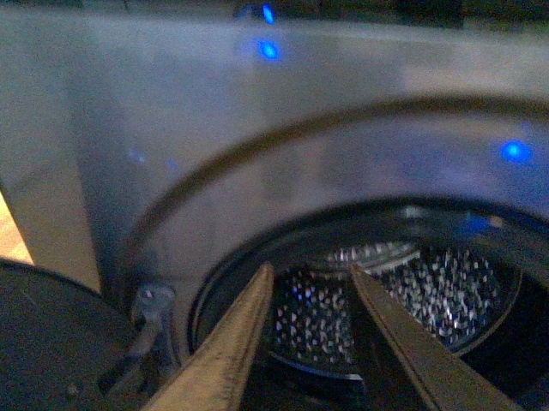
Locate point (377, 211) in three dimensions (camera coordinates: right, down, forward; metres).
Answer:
(0.070, 0.000, 0.230)

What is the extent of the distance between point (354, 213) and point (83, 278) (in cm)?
21.5

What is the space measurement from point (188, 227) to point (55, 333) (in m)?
0.11

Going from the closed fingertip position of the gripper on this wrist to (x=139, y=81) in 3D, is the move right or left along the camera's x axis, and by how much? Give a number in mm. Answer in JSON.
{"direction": "left", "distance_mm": 80}

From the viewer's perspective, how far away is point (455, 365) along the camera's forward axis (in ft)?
0.21

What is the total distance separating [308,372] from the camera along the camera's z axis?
555 millimetres

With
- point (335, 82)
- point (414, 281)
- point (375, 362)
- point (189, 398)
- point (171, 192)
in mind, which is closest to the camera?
point (189, 398)

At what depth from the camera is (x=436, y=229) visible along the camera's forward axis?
0.24 meters

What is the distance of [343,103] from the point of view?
0.18 meters

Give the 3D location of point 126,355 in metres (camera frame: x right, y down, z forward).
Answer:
(-0.120, 0.118, 0.276)

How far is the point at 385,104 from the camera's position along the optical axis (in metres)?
0.18

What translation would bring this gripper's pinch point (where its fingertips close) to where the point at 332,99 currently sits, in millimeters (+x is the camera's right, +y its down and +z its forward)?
(20, -76, 76)

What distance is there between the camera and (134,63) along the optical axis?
172 millimetres

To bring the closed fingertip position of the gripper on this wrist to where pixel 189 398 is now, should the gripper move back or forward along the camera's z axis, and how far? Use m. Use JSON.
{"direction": "back", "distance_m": 0.046}

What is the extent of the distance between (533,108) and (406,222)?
0.313 ft

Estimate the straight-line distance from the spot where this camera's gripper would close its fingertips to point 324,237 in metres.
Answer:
0.14

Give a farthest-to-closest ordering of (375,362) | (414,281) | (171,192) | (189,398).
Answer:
1. (414,281)
2. (171,192)
3. (375,362)
4. (189,398)

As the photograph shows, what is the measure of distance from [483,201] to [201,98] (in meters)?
0.19

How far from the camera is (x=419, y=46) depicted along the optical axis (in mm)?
161

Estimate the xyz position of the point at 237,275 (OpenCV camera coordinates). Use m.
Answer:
(-0.029, 0.050, 0.264)

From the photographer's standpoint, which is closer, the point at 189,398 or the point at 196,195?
the point at 189,398

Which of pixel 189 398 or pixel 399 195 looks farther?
pixel 399 195

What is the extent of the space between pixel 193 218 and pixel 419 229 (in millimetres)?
155

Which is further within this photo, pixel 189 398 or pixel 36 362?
pixel 36 362

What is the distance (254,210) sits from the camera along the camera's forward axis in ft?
0.74

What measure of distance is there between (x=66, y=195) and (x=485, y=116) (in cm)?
25.5

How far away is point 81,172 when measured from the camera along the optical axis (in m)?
0.21
